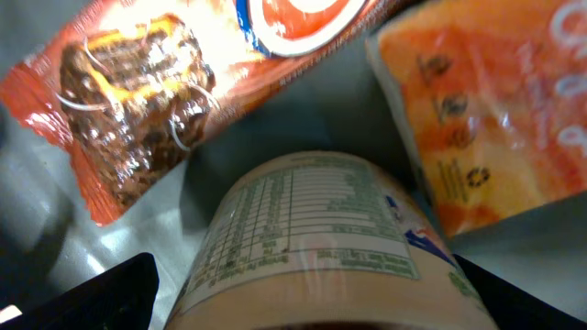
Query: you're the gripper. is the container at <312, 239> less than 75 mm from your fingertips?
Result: Yes
